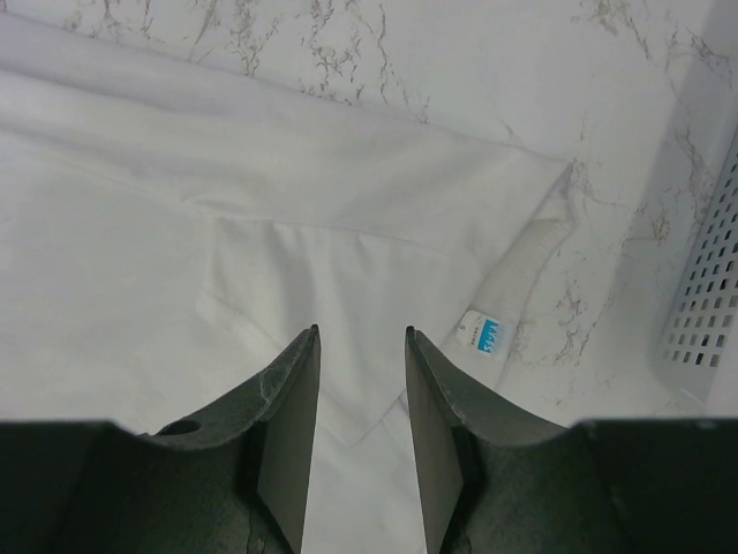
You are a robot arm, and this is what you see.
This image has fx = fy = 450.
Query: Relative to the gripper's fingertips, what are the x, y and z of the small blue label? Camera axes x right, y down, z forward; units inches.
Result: (3.2, 0.8, 5.9)
